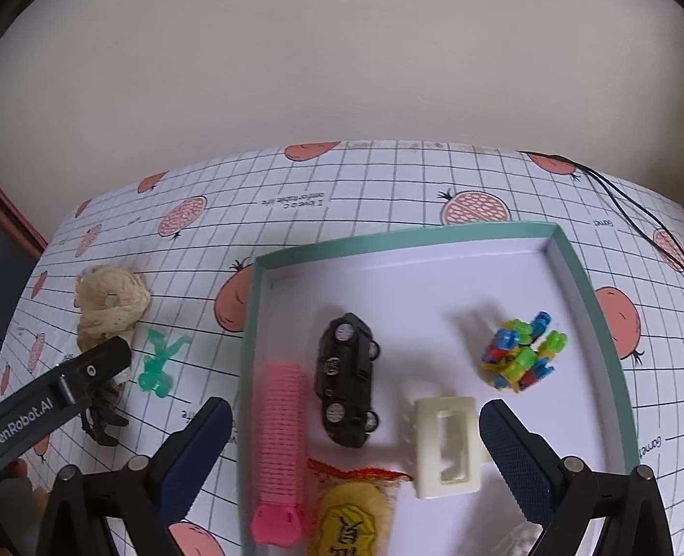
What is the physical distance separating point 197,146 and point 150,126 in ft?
0.390

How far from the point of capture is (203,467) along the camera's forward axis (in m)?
0.072

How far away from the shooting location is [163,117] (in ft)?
1.233

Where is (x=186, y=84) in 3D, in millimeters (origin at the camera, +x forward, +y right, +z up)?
(332, -231, 297)

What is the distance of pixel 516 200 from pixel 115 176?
0.690 m

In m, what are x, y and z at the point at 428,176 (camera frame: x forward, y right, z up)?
(0.275, 0.083, 0.101)

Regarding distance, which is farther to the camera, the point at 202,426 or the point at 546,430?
the point at 546,430

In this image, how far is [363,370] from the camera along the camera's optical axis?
6.26 inches

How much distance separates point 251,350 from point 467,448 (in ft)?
0.454

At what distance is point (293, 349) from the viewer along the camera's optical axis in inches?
7.66

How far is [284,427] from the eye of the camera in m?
0.142

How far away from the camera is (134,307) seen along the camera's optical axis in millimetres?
232

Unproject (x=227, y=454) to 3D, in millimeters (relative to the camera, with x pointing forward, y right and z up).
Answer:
(162, -77, -114)

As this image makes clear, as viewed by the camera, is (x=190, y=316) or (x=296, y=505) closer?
(x=296, y=505)

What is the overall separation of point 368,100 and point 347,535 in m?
0.407

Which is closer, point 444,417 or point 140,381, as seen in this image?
point 444,417

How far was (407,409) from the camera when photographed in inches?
6.26

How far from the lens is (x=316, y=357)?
0.618 ft

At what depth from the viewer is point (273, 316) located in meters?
0.212

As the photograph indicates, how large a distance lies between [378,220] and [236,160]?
0.237m

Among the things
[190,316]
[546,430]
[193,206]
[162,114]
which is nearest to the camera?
[546,430]

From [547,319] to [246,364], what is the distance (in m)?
0.176

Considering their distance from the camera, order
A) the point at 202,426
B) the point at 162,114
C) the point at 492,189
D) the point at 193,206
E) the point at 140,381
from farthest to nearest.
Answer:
1. the point at 162,114
2. the point at 193,206
3. the point at 492,189
4. the point at 140,381
5. the point at 202,426
